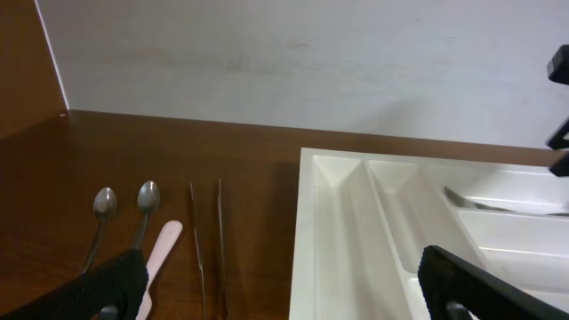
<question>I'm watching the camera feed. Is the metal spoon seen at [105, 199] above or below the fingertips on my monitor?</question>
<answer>Above.</answer>
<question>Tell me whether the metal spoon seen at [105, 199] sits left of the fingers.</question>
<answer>Yes.</answer>
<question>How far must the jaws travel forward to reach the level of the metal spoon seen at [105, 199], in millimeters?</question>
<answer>232</answer>
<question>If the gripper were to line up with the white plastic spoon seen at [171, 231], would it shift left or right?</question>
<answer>left</answer>
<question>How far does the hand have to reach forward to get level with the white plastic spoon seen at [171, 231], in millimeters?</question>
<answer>192</answer>
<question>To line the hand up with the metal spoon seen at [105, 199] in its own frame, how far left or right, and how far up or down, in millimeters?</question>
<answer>left 228 / down 131</answer>
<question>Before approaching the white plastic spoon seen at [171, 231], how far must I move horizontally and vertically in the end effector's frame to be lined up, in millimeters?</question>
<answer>left 133 / down 148</answer>
